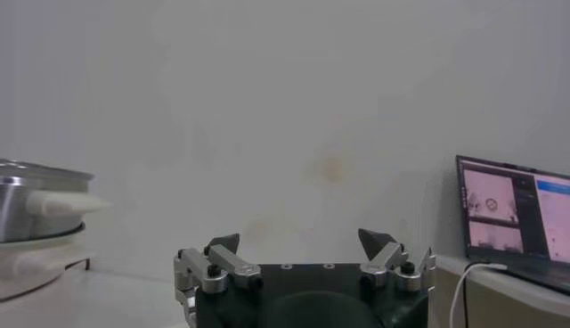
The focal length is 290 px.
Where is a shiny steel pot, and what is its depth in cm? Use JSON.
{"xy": [46, 200], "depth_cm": 29.4}
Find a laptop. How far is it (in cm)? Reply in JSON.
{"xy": [515, 197], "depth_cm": 74.7}
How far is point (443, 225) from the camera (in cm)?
78.1
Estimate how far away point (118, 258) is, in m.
0.681
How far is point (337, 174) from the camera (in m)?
0.768
